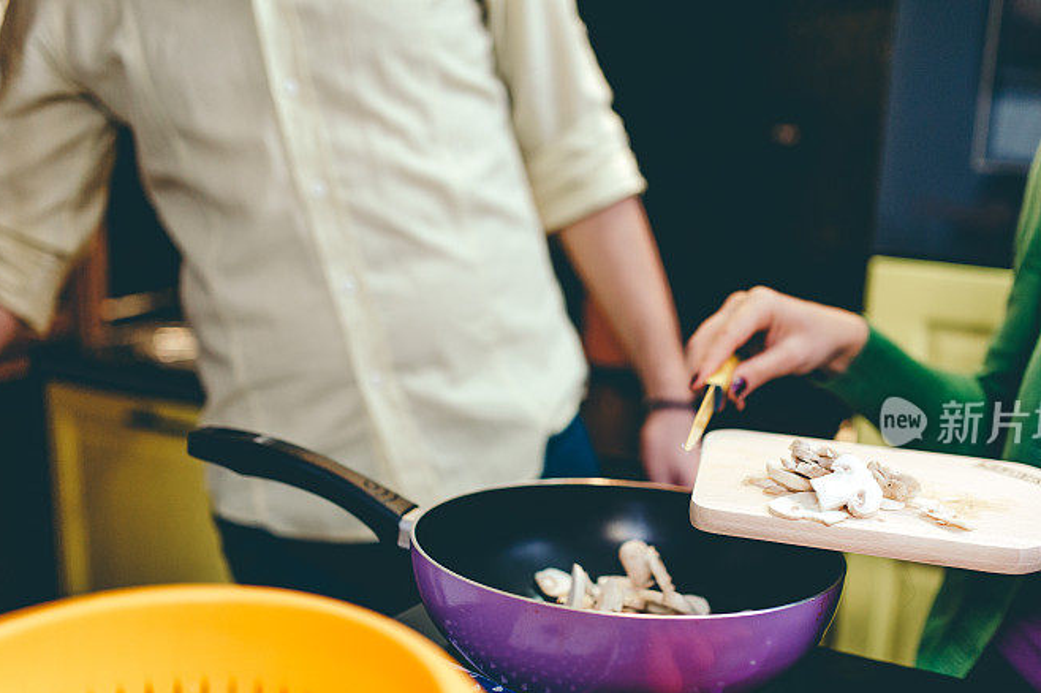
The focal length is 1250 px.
Would the frying pan handle at (304,475) make it through a 1 centimetre-wide passage? (yes/no) Answer: No
Please tell me the depth of the frying pan handle at (304,475) as seen from the camera. Reply in plain English. Answer: Depth: 83.7 centimetres.
